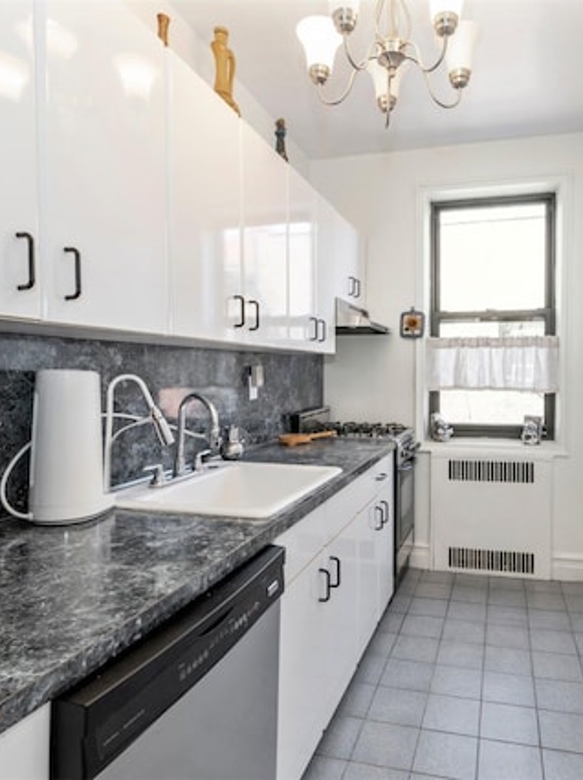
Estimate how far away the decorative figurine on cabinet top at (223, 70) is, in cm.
190.3
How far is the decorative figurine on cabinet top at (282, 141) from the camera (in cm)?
266.0
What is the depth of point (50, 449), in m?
1.227
